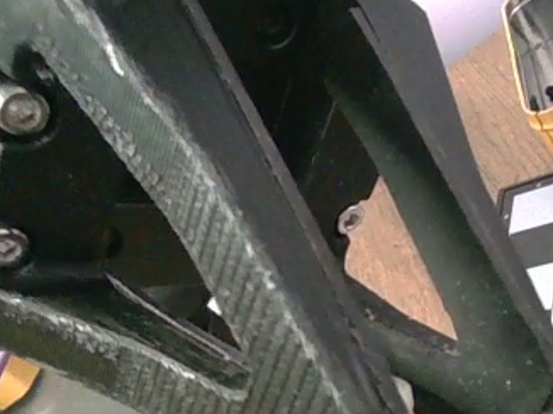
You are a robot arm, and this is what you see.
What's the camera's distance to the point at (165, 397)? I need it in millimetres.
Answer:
77 mm
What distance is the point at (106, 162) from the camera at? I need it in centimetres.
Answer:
9.6 cm
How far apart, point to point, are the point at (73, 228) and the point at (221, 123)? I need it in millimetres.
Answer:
38 mm
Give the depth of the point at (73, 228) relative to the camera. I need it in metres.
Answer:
0.099 m
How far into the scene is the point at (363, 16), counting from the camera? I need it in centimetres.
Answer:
10.8 cm
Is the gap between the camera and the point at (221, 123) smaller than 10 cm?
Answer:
Yes
